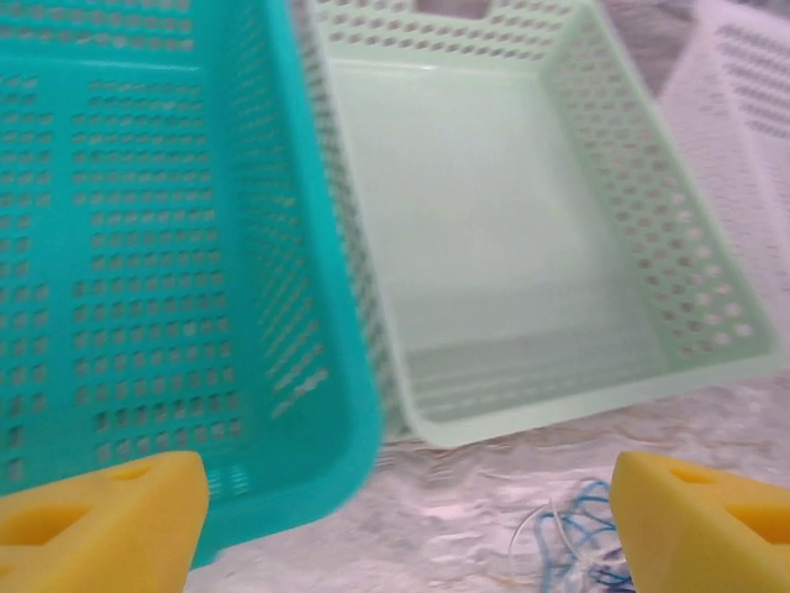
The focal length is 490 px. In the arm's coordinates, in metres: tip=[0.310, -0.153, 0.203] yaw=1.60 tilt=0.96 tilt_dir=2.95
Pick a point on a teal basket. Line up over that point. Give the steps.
Teal basket: pixel (185, 248)
Going straight down, the gripper lands at: (336, 510)
Offset right in the picture: about -0.087 m
Offset up in the picture: about 0.150 m
Picture right, in the arm's axes = (cos(yaw), sin(yaw)) = (cos(1.60), sin(1.60)) = (-0.029, 1.000)
Picture up, in the arm's axes = (-sin(yaw), cos(yaw)) = (-1.000, -0.029)
Move = offset right * picture right + offset up * picture up = -0.087 * (-0.029, 1.000) + 0.150 * (-1.000, -0.029) = (-0.147, -0.091) m
Goal = tip + move = (0.310, -0.153) + (-0.147, -0.091) = (0.163, -0.244) m
Distance to move = sqrt((-0.147)^2 + (-0.091)^2) = 0.173 m
Lined up to begin with (within 0.02 m)? 0.173 >= 0.02, so no
